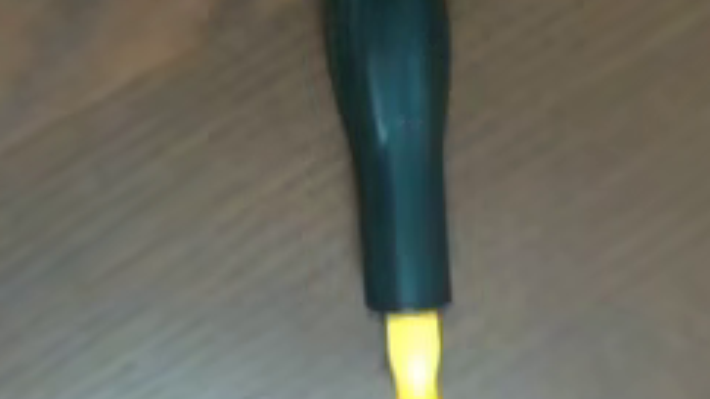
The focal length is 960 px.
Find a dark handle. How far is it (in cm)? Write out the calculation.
Pixel: (385, 4)
Edges: (345, 117), (445, 116)
Apparent size = sqrt((445 - 345)^2 + (117 - 116)^2) = 100 px
Physical size ≈ 1.9 cm
Depth = focal length * physical size / apparent size = 960 * 1.9 / 100 = 18.2 cm
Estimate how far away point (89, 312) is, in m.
0.199
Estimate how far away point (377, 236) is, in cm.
18.8
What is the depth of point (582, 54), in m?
0.196
